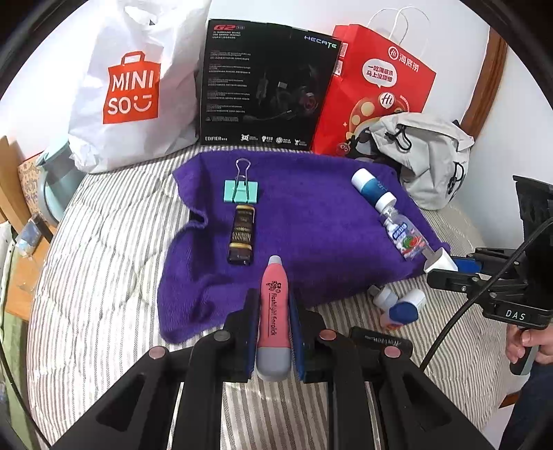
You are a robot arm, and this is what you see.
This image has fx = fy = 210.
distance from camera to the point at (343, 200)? about 30.2 cm
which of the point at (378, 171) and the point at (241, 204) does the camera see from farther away the point at (378, 171)
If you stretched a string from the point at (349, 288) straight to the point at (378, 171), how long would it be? about 25.3 cm
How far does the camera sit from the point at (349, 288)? about 19.2 cm
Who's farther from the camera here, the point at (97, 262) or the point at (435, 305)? the point at (435, 305)
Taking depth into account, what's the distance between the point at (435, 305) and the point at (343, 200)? about 20.7 cm
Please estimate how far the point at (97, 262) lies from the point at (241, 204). about 19.4 cm
